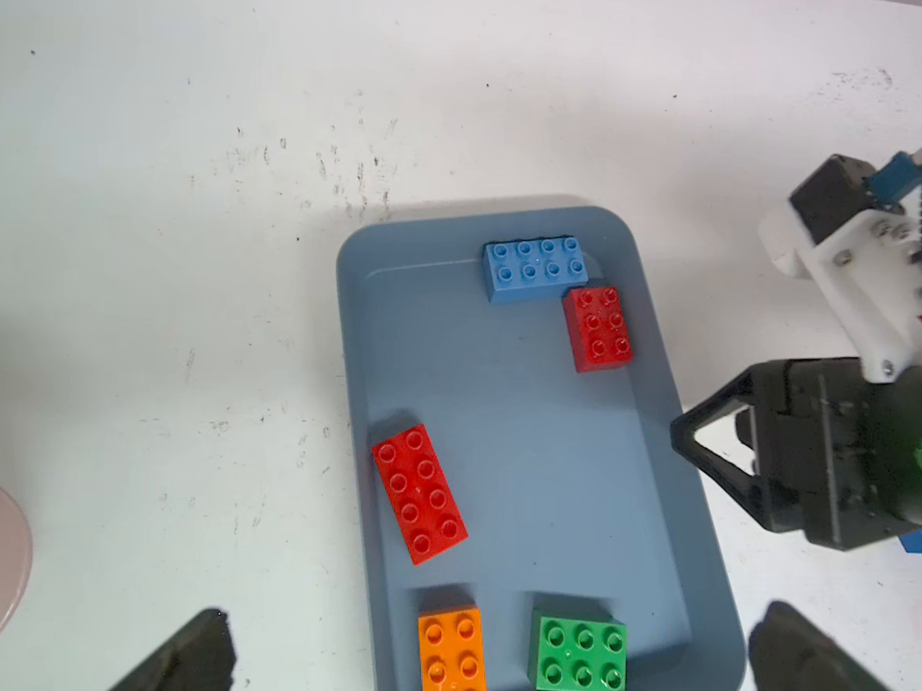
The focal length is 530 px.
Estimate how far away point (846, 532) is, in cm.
19.5
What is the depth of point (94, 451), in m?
0.289
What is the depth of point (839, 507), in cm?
19.5
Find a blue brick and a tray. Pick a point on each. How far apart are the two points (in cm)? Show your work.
Blue brick: pixel (534, 269), depth ~ 34.2 cm
Tray: pixel (577, 491), depth ~ 32.3 cm
Difference in the image plane ~ 13.1 cm
Depth difference = 34.2 - 32.3 = 1.9 cm
Distance = sqrt(difference in the image plane**2 + depth difference**2) = sqrt(13.1**2 + 1.9**2) = 13.2 cm
